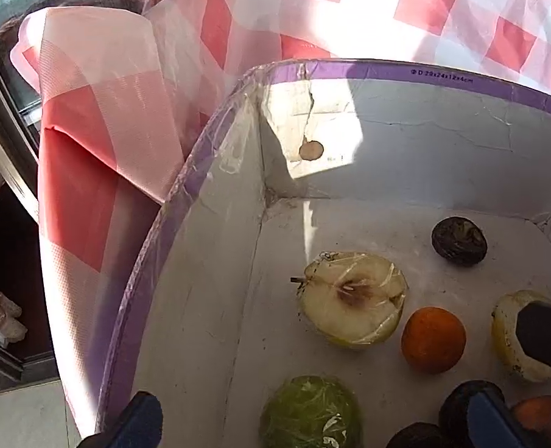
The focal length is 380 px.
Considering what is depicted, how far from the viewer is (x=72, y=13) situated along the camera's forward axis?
134 millimetres

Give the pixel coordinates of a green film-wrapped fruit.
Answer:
[310, 426]

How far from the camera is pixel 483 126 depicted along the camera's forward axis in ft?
0.727

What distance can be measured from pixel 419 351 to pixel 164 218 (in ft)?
0.485

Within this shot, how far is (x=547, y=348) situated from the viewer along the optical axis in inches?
3.28

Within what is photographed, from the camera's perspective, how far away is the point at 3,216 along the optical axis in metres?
1.381

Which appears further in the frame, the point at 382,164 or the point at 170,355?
the point at 382,164

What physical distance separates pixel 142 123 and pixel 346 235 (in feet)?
0.568

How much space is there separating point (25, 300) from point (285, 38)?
4.169 feet

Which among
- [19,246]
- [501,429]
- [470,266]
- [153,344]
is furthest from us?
[19,246]

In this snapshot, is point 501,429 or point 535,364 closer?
point 501,429

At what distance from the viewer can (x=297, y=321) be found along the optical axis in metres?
0.233

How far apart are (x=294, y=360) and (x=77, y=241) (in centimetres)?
15.0

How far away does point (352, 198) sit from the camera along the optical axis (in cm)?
29.0

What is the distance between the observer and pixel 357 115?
9.42 inches

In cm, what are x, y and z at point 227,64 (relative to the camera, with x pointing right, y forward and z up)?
(-4.1, 28.4, 13.0)

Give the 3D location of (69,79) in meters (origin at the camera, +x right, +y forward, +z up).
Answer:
(-0.073, 0.112, 0.054)

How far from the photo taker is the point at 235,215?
0.722ft
